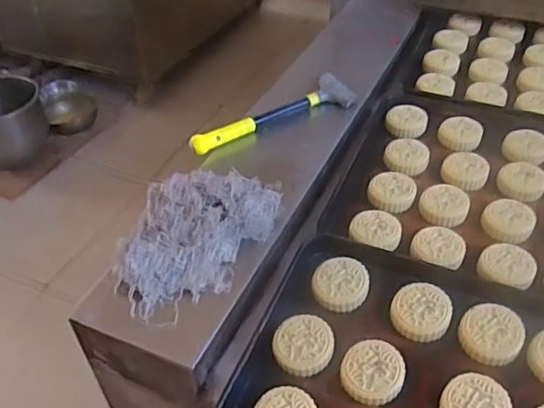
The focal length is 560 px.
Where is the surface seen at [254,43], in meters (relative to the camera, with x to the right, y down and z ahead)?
(-0.082, -0.770, 2.740)

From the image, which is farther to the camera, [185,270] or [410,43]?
[410,43]

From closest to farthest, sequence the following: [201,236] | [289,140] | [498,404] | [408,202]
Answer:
[498,404] → [201,236] → [408,202] → [289,140]

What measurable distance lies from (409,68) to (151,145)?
5.549ft

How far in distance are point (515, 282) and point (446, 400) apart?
20.4 cm

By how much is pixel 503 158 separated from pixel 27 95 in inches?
76.24

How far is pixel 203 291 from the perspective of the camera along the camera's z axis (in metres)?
0.701

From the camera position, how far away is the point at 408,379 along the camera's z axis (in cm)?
64.1

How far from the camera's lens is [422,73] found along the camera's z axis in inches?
42.87

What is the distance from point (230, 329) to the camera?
2.312 feet

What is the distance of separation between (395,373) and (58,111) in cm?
229.5

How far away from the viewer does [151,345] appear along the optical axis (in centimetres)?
64.4

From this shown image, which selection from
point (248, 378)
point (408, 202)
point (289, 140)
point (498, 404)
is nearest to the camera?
point (498, 404)

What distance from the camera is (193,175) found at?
2.541ft

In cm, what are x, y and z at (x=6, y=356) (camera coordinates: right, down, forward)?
(-79.0, 45.6, 171.0)

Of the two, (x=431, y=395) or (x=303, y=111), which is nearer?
(x=431, y=395)

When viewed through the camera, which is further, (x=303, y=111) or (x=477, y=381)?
(x=303, y=111)

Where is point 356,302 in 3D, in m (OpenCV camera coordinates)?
(0.107, 0.124, 0.702)

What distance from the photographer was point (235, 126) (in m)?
0.928

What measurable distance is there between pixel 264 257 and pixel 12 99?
1866 mm

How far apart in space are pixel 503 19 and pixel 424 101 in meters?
0.372

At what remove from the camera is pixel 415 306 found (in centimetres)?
67.8

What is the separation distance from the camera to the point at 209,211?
0.750m
